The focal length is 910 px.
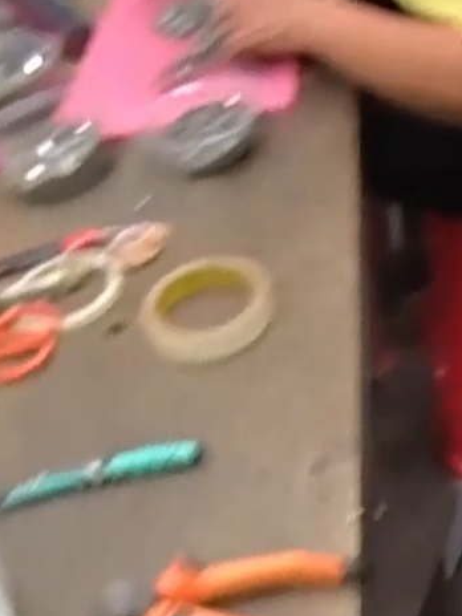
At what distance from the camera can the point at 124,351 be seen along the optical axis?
0.686 metres

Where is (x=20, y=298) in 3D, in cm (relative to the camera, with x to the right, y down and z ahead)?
(-17.1, -0.8, 74.2)

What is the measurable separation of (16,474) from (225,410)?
0.154m

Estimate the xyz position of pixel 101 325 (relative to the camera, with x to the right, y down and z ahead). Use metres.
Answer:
(-0.103, 0.014, 0.721)

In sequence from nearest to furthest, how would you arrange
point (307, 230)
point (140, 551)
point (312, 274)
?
point (140, 551) < point (312, 274) < point (307, 230)

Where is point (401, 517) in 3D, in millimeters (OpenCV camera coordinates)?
(257, 315, 1354)

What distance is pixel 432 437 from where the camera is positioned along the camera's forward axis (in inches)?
53.69

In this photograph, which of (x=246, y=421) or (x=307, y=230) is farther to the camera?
(x=307, y=230)

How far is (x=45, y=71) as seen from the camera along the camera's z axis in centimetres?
106.1

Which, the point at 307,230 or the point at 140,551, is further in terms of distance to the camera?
the point at 307,230

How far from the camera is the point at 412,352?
4.763ft

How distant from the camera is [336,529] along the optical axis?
54.4 cm

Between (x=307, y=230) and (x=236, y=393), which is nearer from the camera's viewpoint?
(x=236, y=393)

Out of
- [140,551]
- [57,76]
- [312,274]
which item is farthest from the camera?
[57,76]

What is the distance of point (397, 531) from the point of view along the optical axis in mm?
1348

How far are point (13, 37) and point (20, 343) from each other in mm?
491

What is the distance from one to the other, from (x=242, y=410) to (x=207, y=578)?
13.2cm

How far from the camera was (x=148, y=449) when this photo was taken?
584 millimetres

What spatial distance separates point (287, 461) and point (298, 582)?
0.101 metres

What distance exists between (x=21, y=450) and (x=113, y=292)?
0.173 m

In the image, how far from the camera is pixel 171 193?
2.796 feet

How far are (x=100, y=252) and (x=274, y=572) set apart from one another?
372 millimetres

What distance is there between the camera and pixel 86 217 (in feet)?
2.856
